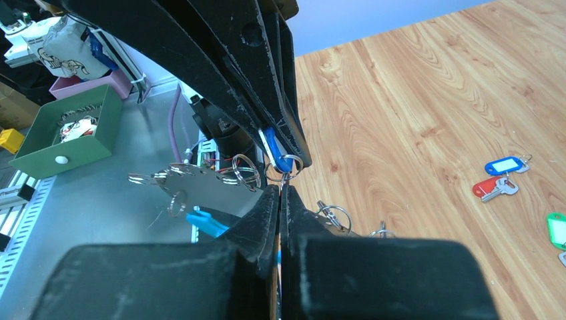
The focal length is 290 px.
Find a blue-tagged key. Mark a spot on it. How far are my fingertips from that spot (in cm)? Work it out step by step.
Where the fingertips would meet: at (268, 193), depth ~ 14.9 cm
Blue-tagged key: at (508, 165), depth ~ 40.6 cm
Ahead = object depth - fingertip depth = 40.6 - 14.9 = 25.7 cm
Right of the fingertips ~ 33.2 cm
Down from the fingertips ~ -0.9 cm
Distance = sqrt(ahead**2 + right**2 + down**2) = sqrt(25.7**2 + 33.2**2 + (-0.9)**2) = 42.0 cm
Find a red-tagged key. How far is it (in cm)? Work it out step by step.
Pixel: (484, 187)
Opposite edges: (473, 193), (496, 181)
Span in the image = sqrt((496 - 473)**2 + (193 - 181)**2) = 26 px
Real span ~ 3.6 cm
Distance = focal length * real span / span in the image = 290 * 3.6 / 26 = 40.2 cm
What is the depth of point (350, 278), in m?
0.031
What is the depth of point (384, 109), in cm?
52.7
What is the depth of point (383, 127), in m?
0.504
